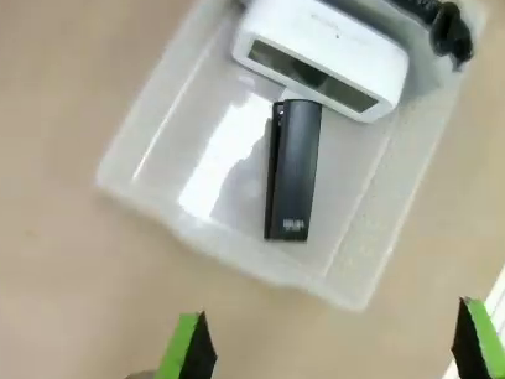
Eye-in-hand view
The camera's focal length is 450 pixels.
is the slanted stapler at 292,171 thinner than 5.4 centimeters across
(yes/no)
yes
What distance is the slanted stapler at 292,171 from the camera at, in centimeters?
35.3
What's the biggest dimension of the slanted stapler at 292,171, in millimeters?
113
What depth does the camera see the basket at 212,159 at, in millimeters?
371
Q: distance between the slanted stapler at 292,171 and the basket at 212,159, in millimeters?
71
